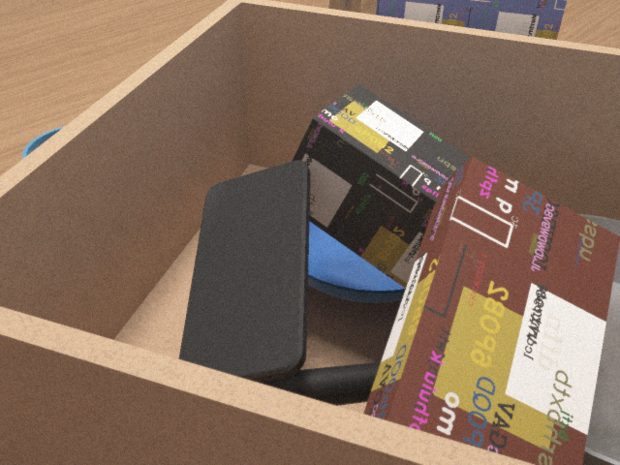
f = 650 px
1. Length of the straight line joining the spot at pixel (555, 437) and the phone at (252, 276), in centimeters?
17.2 centimetres
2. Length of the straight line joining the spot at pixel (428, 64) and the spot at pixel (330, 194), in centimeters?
19.4 centimetres
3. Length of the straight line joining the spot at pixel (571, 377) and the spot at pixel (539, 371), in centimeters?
1.8 centimetres
